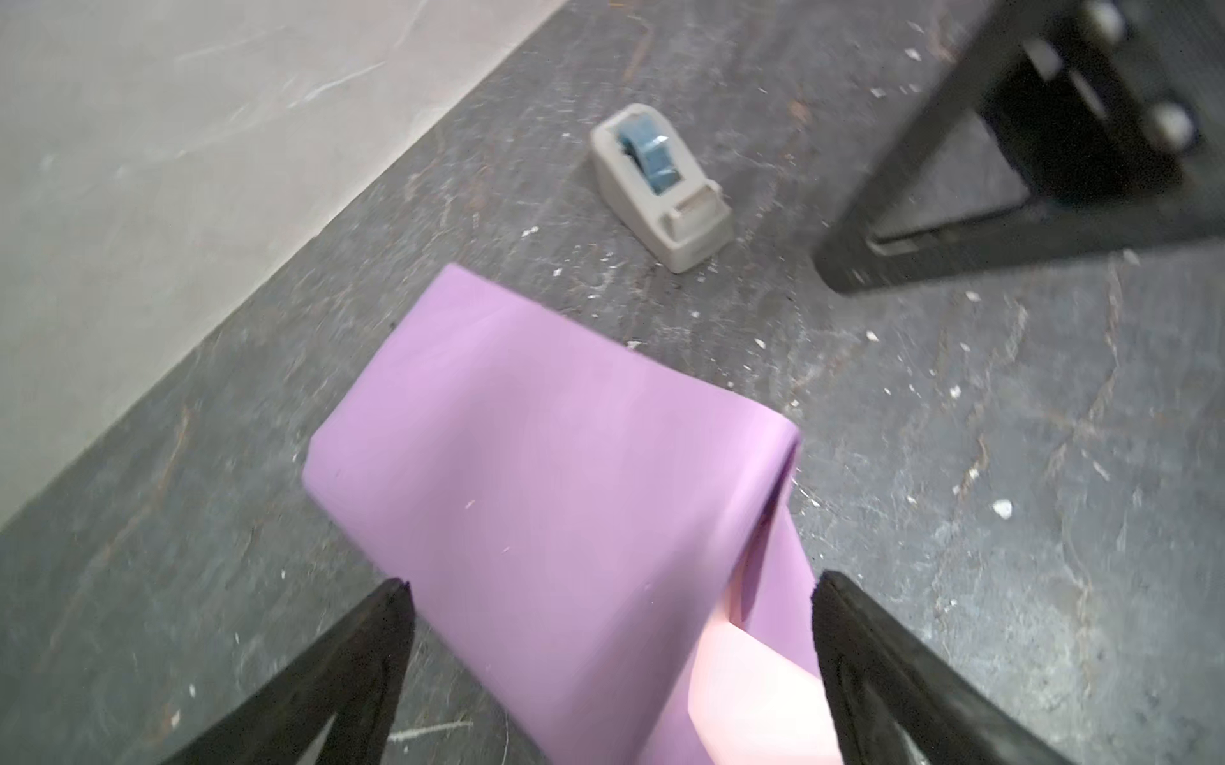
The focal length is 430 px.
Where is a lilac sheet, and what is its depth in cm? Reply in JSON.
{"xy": [542, 476], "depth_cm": 17.8}
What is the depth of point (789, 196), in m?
0.309
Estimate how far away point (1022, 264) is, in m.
0.096
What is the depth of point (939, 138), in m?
0.097
